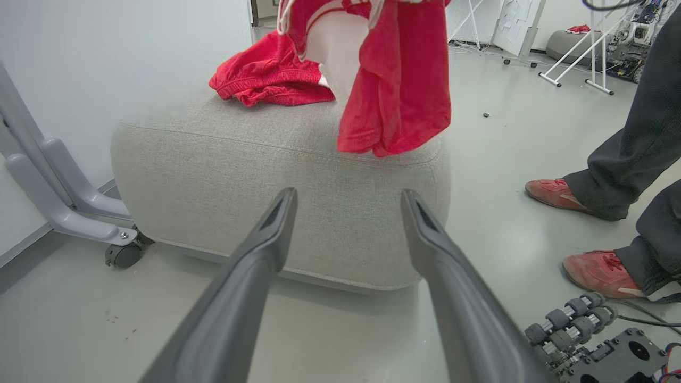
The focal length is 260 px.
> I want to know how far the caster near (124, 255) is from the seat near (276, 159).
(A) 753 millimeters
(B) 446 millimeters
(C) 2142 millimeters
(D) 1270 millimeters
B
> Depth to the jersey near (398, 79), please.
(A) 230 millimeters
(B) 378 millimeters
A
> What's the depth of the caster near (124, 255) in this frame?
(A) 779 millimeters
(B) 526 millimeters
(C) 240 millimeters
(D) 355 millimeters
B
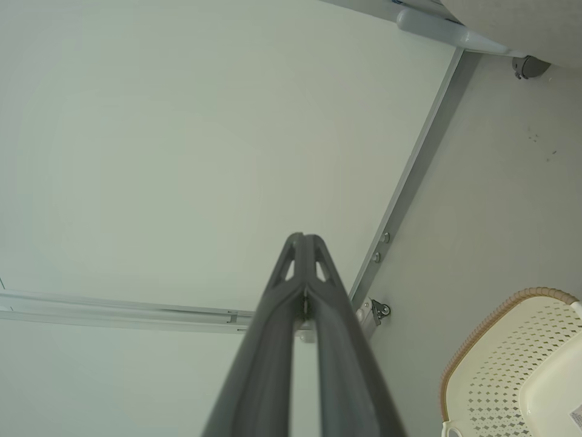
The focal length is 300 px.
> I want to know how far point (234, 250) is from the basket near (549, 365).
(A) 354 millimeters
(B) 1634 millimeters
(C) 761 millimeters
C
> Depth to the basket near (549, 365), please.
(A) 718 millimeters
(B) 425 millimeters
B
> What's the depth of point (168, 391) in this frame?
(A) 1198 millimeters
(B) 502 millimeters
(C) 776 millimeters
C
